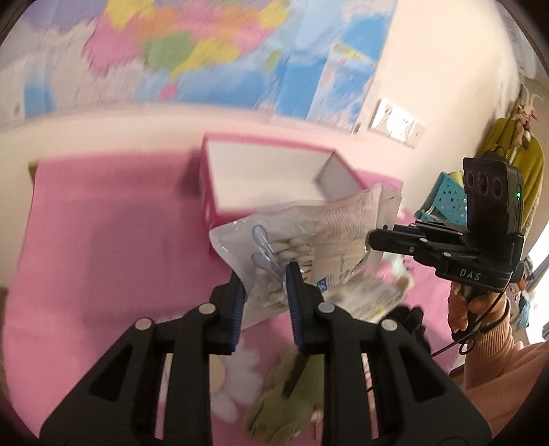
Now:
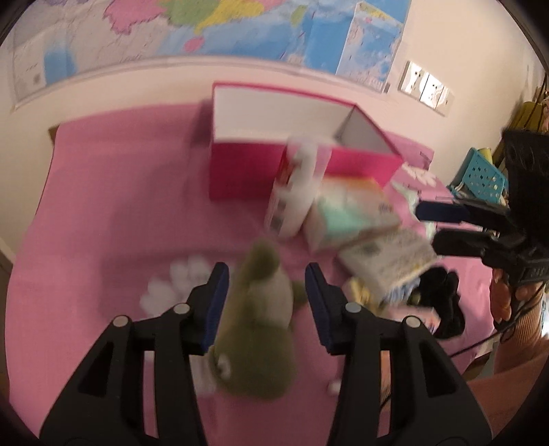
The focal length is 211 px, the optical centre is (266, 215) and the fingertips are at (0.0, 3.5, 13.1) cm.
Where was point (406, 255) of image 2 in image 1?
[368, 301]
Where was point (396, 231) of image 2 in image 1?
[361, 278]
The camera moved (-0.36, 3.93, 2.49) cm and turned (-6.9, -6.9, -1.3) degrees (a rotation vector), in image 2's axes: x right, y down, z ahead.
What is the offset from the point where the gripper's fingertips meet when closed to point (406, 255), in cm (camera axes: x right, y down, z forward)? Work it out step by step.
Match in image 1: (368, 301)
Lens distortion: too large to triangulate
Depth ≈ 18.9 cm
Right of the camera ≈ 15.2 cm
Down from the camera ≈ 4.3 cm
From the fingertips = (right, down, depth) − fingertips = (15.2, 4.3, 18.9) − (0.0, 3.5, 13.1) = (15.2, 0.8, 5.8) cm
Between the fingers? no
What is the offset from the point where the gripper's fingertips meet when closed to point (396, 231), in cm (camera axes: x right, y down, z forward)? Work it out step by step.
Match in image 1: (361, 278)
Lens distortion: too large to triangulate
Depth ≈ 23.6 cm
Right of the camera ≈ 17.0 cm
Down from the camera ≈ 2.2 cm
From the fingertips = (right, down, depth) − fingertips = (17.0, 2.2, 23.6) − (0.0, 3.5, 13.1) = (17.0, -1.3, 10.5) cm
Between the fingers? no
